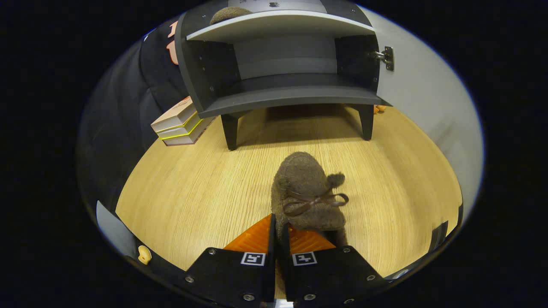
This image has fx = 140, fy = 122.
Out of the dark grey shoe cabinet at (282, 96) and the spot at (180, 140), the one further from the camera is the spot at (180, 140).
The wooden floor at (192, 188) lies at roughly 22.9 cm from the camera.
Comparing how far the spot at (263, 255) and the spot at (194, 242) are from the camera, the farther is the spot at (194, 242).
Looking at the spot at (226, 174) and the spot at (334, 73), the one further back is the spot at (334, 73).
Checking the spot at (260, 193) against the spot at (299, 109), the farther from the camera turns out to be the spot at (299, 109).
